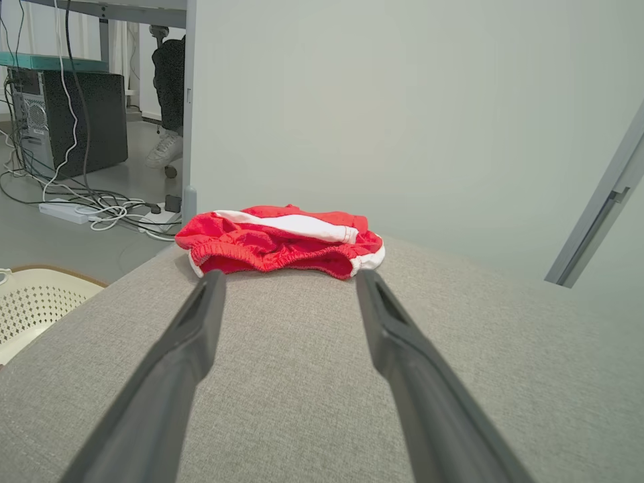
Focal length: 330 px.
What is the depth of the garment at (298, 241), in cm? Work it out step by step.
Actual size ≈ 25.9 cm
Endpoints: (175, 239), (382, 243)
Size in the image = √((382 − 175)² + (243 − 239)²) = 207 px
Depth = focal length × actual size / size in the image = 330 × 25.9 / 207 = 41.3 cm
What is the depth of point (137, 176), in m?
1.811
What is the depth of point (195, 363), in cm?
7.8
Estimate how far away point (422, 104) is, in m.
0.740
